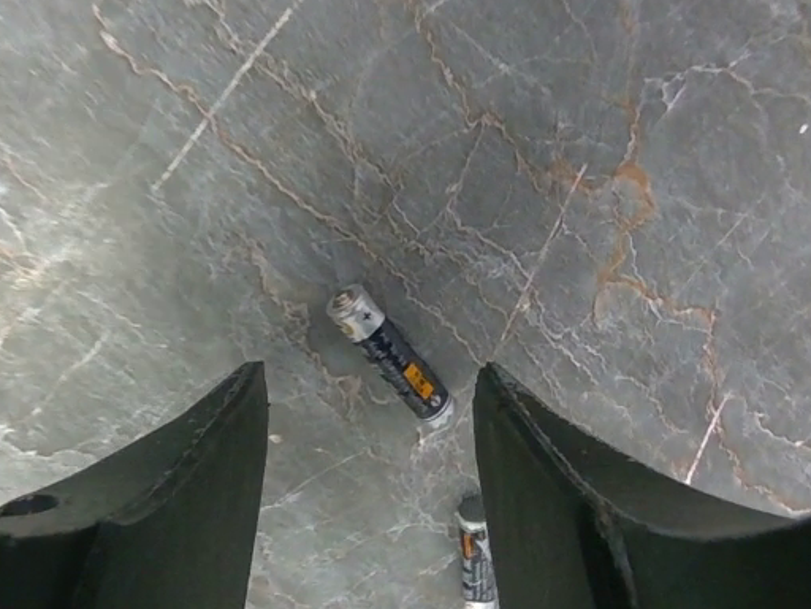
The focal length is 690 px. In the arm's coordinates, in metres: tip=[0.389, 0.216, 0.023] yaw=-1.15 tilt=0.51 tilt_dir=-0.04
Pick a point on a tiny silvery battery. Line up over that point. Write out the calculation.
Tiny silvery battery: pixel (369, 330)
Going straight down, the gripper lands at: (366, 364)
Gap right in the image ≈ 0.001 m
Gap up in the image ≈ 0.008 m
Image right, in the arm's axes = (cos(yaw), sin(yaw)) = (cos(-1.15), sin(-1.15)) = (0.408, -0.913)
Image up, in the arm's axes = (-sin(yaw), cos(yaw)) = (0.913, 0.408)
Move = gap right * image right + gap up * image up = 0.001 * (0.408, -0.913) + 0.008 * (0.913, 0.408) = (0.008, 0.002) m
New position = tip + move = (0.389, 0.216) + (0.008, 0.002) = (0.397, 0.218) m
Length of the move = sqrt(0.008^2 + 0.002^2) = 0.008 m
Lined up before the move (within 0.02 m)? 0.008 < 0.02, so yes
